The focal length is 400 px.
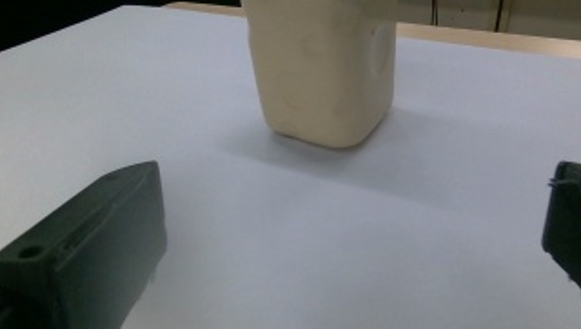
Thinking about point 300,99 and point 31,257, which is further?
point 300,99

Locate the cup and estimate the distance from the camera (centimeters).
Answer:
[324, 48], 22.1 centimeters

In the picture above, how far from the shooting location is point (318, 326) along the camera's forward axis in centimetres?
17.4

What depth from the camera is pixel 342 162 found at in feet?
0.856

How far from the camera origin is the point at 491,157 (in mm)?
245

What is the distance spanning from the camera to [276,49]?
0.241 metres

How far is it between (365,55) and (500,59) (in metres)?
0.196

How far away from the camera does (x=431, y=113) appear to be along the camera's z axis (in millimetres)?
294

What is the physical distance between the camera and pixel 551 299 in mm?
166

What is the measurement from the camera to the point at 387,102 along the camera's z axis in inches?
11.06

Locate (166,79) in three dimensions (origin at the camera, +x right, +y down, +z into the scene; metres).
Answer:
(-0.124, -0.086, 0.400)

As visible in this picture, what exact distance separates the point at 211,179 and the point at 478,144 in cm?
18.0

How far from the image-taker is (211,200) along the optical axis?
9.79 inches

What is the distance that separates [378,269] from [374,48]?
131 mm

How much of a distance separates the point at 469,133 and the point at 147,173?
24.2 centimetres

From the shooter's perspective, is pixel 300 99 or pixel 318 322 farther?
pixel 300 99

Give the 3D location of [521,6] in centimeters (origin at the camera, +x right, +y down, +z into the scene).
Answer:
(77.2, -52.7, 123.7)

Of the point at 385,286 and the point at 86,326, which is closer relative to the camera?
the point at 86,326
